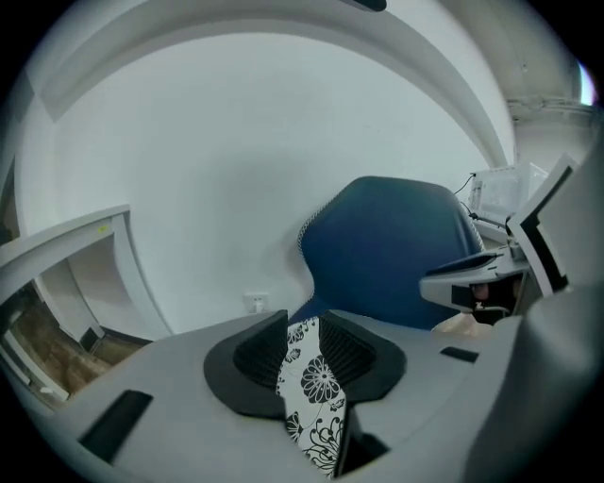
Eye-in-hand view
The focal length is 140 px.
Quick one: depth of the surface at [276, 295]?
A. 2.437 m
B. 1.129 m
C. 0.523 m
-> C.
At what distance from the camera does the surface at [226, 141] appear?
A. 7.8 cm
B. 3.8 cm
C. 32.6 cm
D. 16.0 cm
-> C.
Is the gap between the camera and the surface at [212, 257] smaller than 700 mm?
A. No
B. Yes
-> B.
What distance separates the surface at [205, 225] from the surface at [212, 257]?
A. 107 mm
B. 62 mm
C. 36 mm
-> A.
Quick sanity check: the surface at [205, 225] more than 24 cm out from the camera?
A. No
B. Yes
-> B.
